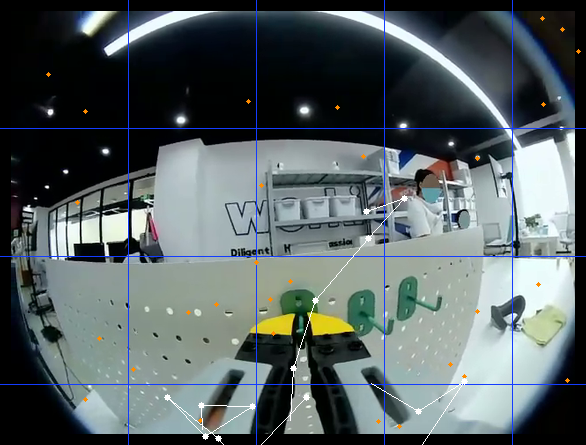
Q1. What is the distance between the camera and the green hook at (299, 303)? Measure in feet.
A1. about 0.4 ft

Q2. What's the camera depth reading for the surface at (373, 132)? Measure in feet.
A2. about 9.1 ft

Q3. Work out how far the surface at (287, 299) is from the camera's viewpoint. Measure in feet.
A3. about 0.4 ft

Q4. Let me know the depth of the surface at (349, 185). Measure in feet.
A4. about 9.1 ft

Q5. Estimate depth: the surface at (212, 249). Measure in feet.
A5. about 7.8 ft

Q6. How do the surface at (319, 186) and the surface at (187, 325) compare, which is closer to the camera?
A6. the surface at (187, 325)

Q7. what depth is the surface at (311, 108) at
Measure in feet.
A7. about 7.6 ft

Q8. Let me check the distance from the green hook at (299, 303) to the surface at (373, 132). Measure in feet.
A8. about 11.2 ft

